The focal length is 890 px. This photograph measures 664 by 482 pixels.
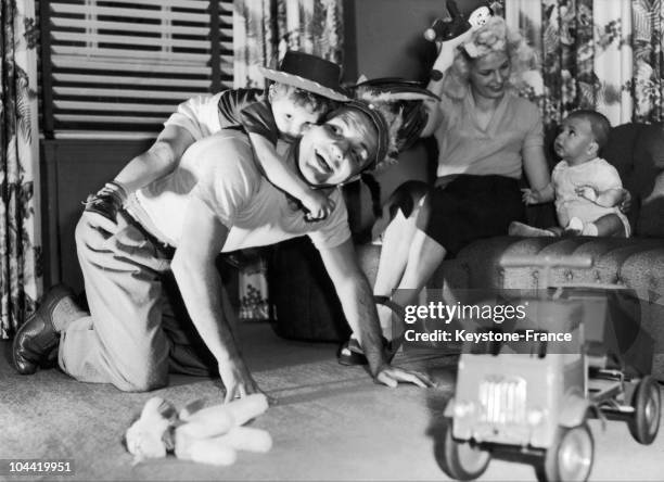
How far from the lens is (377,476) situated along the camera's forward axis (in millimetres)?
1585

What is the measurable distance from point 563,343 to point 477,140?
1.55 metres

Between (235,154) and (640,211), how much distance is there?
60.6 inches

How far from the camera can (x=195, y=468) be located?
64.8 inches

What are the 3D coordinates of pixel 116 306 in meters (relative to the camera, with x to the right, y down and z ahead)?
(-0.57, 0.17, 2.36)

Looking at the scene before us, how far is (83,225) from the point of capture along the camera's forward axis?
2.43 m

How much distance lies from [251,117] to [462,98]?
1.23 meters

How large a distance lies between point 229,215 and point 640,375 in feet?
3.29

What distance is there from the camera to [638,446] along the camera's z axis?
1.75m

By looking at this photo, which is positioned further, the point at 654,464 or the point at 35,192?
the point at 35,192

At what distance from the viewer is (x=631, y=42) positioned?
12.1 feet

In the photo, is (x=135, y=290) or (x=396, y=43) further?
(x=396, y=43)

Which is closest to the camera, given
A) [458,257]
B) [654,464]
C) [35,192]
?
[654,464]

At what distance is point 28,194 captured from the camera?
11.5ft

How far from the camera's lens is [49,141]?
11.9 ft

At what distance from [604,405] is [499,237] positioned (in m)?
1.16

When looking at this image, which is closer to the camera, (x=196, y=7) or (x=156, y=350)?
(x=156, y=350)

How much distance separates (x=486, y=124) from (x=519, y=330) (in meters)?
1.19

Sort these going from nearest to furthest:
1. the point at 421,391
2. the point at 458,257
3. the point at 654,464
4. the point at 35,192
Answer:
the point at 654,464, the point at 421,391, the point at 458,257, the point at 35,192

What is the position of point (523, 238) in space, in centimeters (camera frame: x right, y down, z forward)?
(59, -1, 277)

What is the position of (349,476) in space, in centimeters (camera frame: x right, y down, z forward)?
(3, 42, 159)

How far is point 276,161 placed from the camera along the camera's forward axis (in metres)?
2.08

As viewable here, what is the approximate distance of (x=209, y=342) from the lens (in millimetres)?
2080
